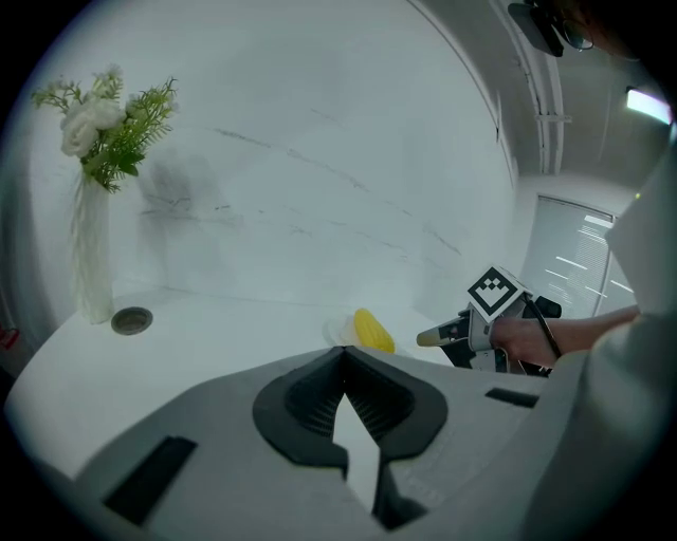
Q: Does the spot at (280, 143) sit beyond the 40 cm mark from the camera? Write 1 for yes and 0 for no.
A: 0
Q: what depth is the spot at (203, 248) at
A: about 24.9 cm
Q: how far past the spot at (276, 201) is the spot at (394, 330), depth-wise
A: about 12.7 cm
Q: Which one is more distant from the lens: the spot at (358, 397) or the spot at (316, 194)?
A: the spot at (316, 194)
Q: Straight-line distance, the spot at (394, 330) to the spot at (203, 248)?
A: about 48.7 cm
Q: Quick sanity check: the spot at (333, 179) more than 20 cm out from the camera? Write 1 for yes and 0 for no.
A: 1
